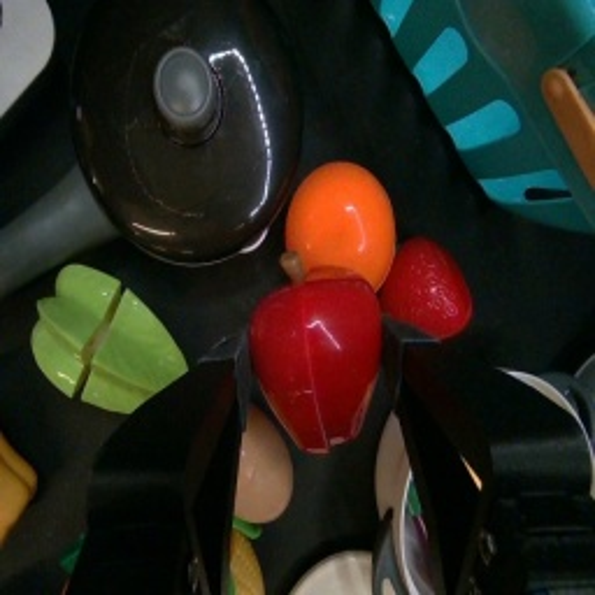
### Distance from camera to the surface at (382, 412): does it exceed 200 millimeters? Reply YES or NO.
YES.

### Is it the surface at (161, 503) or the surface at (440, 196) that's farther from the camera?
The surface at (440, 196).

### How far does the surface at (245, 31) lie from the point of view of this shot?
181 millimeters.

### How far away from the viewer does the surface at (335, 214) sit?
186 millimeters.

